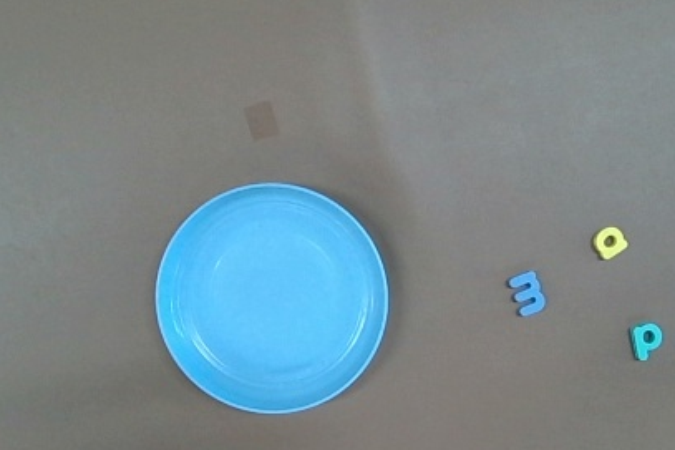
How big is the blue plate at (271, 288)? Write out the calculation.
Actual size ≈ 19.7 cm
Edge pixels: (156, 298), (387, 298)
Size in the image = 387 - 156 = 231 px
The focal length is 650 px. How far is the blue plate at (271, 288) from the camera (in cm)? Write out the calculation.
Distance = focal length * actual size / size in the image = 650 * 19.7 / 231 = 55.4 cm
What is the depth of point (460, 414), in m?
0.585
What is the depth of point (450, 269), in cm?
57.1
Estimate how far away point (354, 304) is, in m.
0.567
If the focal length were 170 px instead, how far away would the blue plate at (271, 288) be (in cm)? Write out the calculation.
Distance = focal length * actual size / size in the image = 170 * 19.7 / 231 = 14.5 cm
